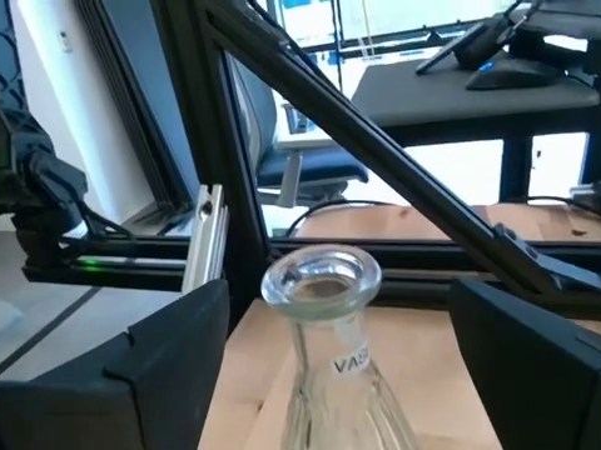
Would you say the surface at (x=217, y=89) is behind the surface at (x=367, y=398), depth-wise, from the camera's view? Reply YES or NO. YES
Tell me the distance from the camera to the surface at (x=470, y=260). 318 millimetres
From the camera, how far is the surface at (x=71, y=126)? 2304 millimetres
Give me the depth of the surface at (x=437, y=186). 272 millimetres
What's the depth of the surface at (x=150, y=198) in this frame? 2937 millimetres
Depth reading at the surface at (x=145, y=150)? 2746 millimetres
